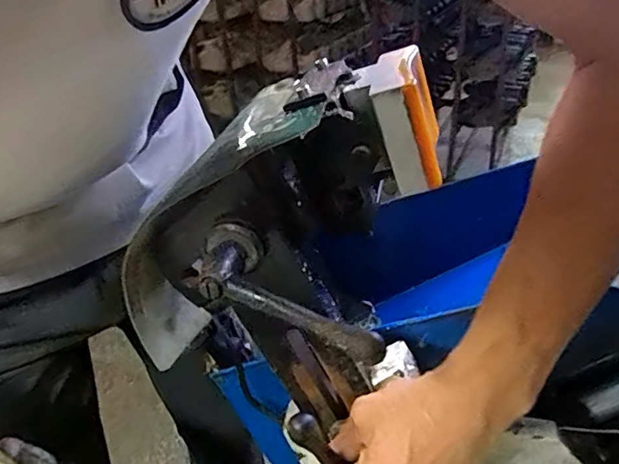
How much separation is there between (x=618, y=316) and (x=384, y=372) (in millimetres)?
173

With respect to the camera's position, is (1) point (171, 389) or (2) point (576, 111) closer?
(2) point (576, 111)

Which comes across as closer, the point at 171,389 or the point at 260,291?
the point at 260,291

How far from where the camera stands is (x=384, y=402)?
1.160 ft

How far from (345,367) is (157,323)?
0.147m

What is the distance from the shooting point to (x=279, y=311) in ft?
1.013

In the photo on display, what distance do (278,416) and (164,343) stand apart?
0.430 feet

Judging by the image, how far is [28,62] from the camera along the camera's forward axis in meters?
0.204

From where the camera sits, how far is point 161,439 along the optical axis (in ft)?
4.390

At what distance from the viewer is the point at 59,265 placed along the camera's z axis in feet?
1.580

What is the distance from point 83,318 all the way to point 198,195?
245 mm

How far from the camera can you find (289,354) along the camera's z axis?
0.397m

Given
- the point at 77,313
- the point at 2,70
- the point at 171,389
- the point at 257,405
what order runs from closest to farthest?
1. the point at 2,70
2. the point at 257,405
3. the point at 77,313
4. the point at 171,389

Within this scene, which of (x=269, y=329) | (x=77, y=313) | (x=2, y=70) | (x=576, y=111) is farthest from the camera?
(x=77, y=313)

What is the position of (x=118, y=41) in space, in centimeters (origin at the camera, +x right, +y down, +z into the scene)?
(-7.9, -7.9, 22.3)

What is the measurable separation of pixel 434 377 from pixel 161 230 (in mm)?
219

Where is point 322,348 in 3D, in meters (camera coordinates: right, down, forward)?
(0.009, 0.086, 0.391)

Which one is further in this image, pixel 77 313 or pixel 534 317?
pixel 77 313

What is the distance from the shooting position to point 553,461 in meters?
0.432

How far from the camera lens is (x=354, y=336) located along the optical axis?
296 millimetres

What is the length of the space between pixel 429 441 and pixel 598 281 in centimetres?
14.5

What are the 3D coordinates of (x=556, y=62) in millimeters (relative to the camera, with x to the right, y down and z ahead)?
(146, -100, 307)

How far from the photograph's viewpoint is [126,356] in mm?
1485
